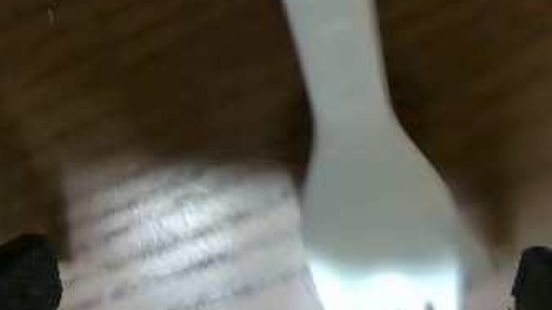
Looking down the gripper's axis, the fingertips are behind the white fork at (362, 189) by 0.006 meters.
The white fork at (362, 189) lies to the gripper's right.
